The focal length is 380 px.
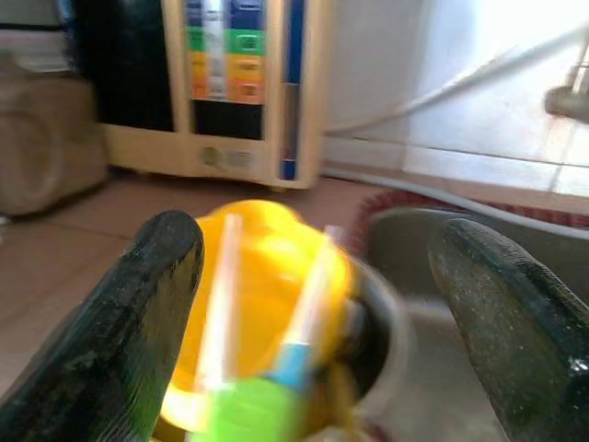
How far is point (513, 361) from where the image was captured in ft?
0.230

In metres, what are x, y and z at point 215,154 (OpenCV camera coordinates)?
(-0.077, -0.061, 0.354)

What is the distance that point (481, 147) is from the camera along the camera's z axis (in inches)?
18.22

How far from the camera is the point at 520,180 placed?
0.468m

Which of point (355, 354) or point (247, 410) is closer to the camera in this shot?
point (247, 410)

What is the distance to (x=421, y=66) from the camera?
0.437 meters

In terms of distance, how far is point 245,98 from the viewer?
1.072ft

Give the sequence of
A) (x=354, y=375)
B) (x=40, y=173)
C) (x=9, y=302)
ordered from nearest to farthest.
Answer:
(x=354, y=375) < (x=9, y=302) < (x=40, y=173)

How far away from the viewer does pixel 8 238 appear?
287mm

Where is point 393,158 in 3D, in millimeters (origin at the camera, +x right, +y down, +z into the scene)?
(126, -78, 489)

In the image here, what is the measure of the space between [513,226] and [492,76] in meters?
0.174

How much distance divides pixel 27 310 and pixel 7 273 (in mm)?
49

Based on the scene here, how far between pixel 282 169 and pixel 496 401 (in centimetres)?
29.5

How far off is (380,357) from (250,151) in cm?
22.9

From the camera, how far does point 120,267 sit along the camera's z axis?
2.77 inches

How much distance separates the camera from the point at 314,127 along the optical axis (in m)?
0.344

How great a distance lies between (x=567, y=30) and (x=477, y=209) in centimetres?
20.9

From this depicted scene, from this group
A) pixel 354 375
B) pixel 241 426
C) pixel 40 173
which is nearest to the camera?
pixel 241 426

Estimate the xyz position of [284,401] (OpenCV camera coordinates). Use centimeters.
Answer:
(-0.4, 5.4, 11.0)

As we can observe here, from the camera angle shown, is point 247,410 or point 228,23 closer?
point 247,410

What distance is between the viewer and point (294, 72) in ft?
1.026

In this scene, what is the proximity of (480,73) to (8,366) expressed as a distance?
1.618 feet

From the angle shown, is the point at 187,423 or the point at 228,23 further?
the point at 228,23
